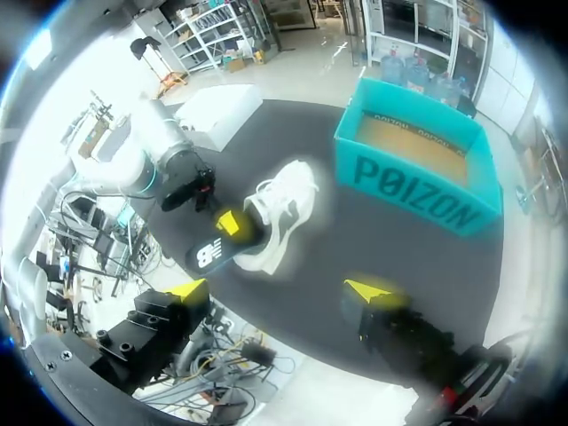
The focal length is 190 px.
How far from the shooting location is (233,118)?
0.591m

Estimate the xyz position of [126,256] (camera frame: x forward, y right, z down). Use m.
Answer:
(1.493, -1.624, 0.439)

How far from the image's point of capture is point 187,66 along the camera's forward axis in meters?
3.338

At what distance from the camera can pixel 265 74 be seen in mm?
2295

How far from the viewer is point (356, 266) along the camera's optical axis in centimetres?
37.2

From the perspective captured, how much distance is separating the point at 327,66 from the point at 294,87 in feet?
2.502

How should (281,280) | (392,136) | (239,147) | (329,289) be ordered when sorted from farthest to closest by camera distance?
(239,147)
(392,136)
(281,280)
(329,289)

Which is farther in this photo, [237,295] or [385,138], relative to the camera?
[385,138]

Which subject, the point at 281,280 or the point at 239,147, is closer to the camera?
the point at 281,280

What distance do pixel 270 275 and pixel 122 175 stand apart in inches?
16.21

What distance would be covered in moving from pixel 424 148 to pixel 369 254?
1.223 ft

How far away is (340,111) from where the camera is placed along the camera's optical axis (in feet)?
1.792

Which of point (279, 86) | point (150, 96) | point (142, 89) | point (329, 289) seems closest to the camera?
point (329, 289)

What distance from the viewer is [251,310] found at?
0.397 m

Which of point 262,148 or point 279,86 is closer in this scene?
point 262,148

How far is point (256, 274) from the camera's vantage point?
1.401 ft

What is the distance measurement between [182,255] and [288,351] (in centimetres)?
83.5

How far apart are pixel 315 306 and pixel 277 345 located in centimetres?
77.5

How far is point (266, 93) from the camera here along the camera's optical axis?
2.050 meters

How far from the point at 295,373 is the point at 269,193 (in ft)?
3.492

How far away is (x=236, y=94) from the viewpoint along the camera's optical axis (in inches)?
23.73

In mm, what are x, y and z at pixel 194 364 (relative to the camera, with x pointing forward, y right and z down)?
(776, -499, 897)

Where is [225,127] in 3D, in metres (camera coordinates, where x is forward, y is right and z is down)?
(0.581, -0.179, -0.303)
